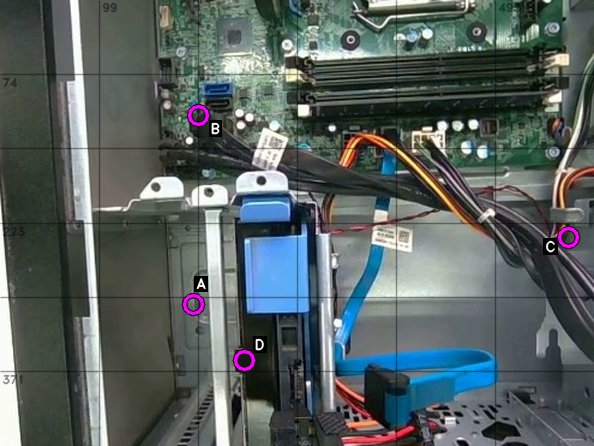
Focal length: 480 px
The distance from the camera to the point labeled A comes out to 316 millimetres.
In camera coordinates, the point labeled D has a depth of 166 millimetres.
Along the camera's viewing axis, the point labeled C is 276 millimetres out.
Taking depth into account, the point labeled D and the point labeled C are 209 millimetres apart.
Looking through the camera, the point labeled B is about 259 millimetres away.
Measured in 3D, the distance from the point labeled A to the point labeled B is 128 millimetres.
